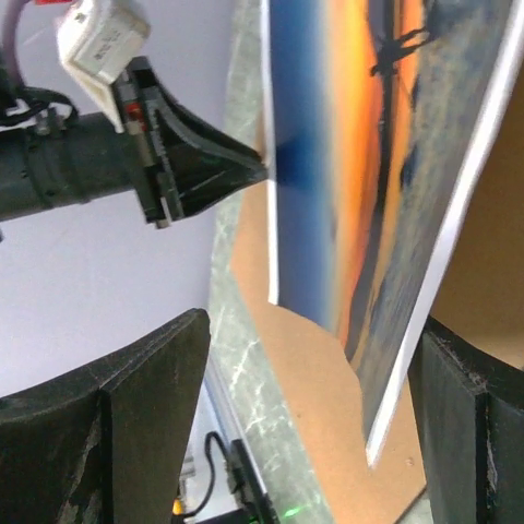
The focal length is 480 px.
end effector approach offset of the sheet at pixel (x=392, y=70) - 13.7 centimeters.
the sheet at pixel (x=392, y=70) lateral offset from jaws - Right by 3.8 centimeters.
